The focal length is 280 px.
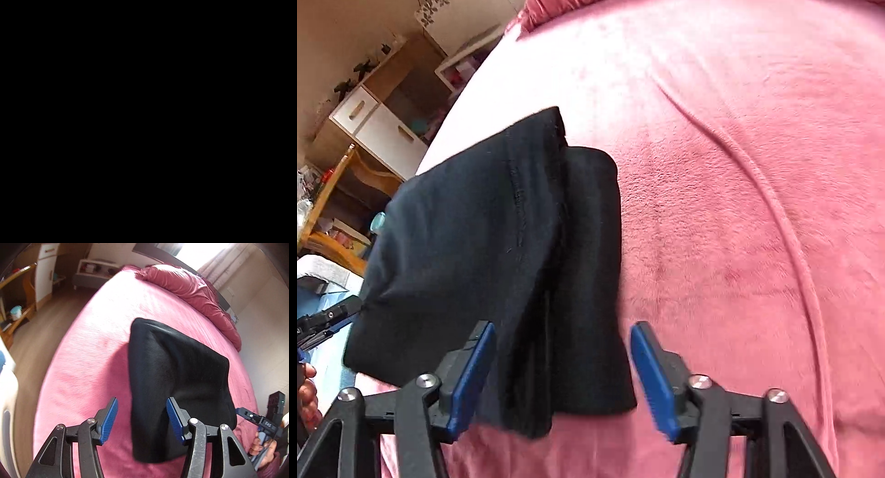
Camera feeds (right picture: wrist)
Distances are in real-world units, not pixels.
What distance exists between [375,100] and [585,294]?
164.4 cm

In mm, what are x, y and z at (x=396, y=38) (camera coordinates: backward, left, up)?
(-1231, 1284, 1437)

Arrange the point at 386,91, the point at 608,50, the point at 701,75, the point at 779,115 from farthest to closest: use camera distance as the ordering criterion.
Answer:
the point at 386,91 → the point at 608,50 → the point at 701,75 → the point at 779,115

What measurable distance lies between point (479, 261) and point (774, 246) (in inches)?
7.89

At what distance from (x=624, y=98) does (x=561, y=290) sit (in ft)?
0.872

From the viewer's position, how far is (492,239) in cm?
17.4

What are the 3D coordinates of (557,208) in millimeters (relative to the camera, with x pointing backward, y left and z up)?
(-156, 19, 17)

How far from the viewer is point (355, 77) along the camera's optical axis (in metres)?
1.172

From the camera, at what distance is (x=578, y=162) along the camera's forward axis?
17.0 centimetres

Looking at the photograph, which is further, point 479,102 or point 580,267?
point 479,102

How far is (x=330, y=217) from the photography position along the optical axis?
0.998m

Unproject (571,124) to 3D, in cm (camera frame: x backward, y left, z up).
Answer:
(-32.5, 2.1, 13.9)

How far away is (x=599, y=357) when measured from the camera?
12.8 centimetres

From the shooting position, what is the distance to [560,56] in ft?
1.552

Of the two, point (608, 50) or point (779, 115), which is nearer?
point (779, 115)

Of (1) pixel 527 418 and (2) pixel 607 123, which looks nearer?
(1) pixel 527 418

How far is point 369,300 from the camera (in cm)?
20.5

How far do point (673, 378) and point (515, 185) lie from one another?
0.140 metres

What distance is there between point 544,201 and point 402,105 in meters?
2.091

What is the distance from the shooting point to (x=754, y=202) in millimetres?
188

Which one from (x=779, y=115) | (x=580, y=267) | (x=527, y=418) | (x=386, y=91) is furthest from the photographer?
(x=386, y=91)

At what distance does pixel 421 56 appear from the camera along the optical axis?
139.9 centimetres

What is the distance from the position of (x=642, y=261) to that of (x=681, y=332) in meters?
0.060
